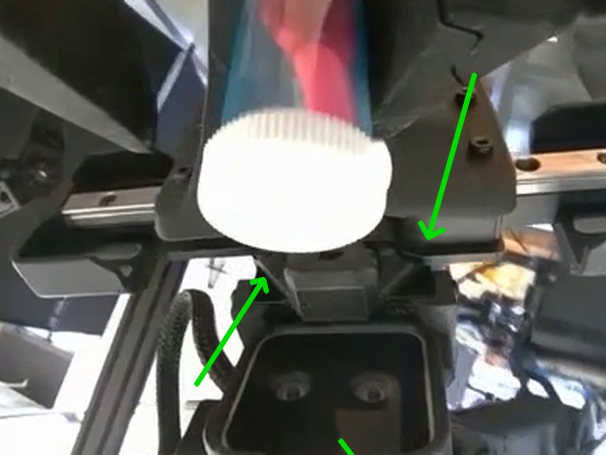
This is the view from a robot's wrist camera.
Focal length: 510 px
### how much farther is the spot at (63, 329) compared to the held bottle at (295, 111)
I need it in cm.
261.6

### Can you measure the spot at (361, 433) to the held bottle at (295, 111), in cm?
7.1

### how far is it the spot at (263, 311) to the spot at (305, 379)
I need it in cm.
2.5

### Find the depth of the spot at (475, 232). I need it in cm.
12.1

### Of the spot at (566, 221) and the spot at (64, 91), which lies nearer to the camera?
spot at (64, 91)

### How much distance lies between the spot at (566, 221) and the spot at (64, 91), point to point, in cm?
12.1

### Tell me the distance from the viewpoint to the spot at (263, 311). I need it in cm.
14.1

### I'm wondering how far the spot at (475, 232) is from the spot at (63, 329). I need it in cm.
292.9

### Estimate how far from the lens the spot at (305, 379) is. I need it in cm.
12.3

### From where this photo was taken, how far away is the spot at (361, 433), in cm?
10.6

